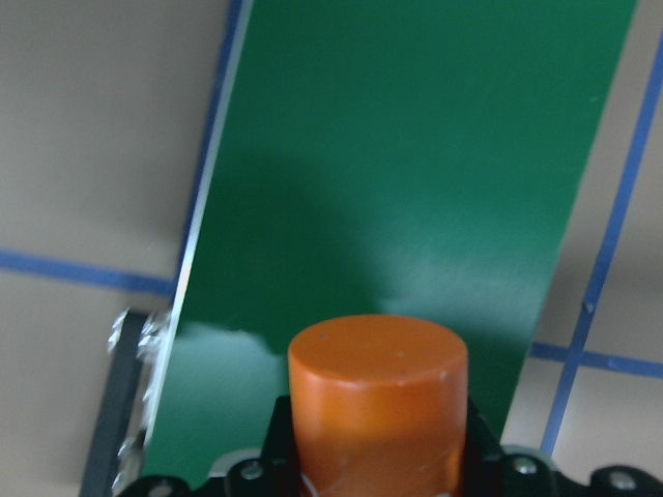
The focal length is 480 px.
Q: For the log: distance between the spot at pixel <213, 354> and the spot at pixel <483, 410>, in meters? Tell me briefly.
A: Approximately 0.116 m.
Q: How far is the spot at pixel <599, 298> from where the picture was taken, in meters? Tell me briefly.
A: 0.298 m, roughly.
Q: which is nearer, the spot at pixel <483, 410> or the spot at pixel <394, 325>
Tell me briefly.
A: The spot at pixel <394, 325> is closer to the camera.
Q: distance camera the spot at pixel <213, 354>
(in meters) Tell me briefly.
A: About 0.187 m from the camera.
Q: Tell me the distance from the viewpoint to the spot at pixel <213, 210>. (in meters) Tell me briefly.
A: 0.178 m, roughly.
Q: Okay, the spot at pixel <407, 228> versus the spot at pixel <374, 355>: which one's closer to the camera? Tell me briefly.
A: the spot at pixel <374, 355>
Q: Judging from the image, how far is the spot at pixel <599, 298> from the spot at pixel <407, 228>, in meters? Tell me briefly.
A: About 0.178 m.
